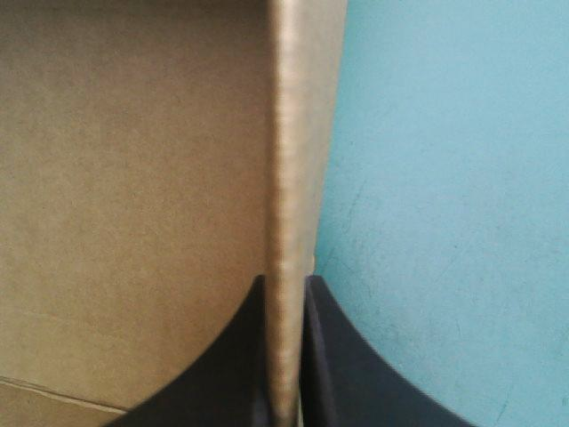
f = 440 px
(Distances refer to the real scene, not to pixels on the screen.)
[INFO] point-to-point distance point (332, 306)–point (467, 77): 32.5 cm.
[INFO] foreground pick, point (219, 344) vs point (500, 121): Point (219, 344).
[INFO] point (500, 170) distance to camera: 33.9 cm.
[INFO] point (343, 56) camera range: 38.7 cm.
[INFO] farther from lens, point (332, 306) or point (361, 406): Point (332, 306).
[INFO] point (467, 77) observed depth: 36.7 cm.
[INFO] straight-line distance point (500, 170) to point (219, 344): 31.5 cm.
